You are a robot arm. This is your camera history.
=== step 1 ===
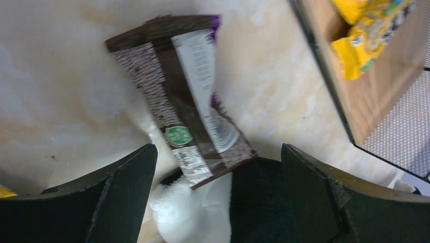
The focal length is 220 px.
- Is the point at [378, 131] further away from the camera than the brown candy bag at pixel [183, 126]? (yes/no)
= Yes
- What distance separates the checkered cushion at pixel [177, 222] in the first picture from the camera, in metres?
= 0.18
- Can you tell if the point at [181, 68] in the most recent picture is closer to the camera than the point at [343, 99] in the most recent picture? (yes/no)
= Yes
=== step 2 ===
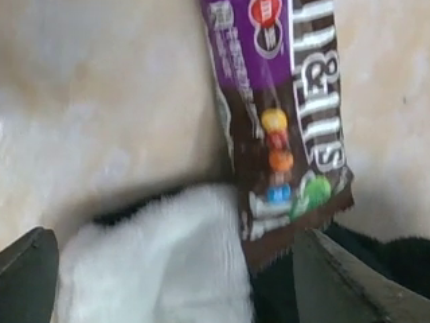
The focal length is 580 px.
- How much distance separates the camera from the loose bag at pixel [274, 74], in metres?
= 0.19
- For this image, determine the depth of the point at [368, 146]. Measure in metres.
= 0.30
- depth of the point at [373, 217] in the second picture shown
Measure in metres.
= 0.33
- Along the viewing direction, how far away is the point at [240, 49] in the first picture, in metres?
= 0.16
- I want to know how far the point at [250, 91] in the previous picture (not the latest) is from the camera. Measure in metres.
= 0.18
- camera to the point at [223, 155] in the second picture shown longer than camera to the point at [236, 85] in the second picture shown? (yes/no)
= Yes
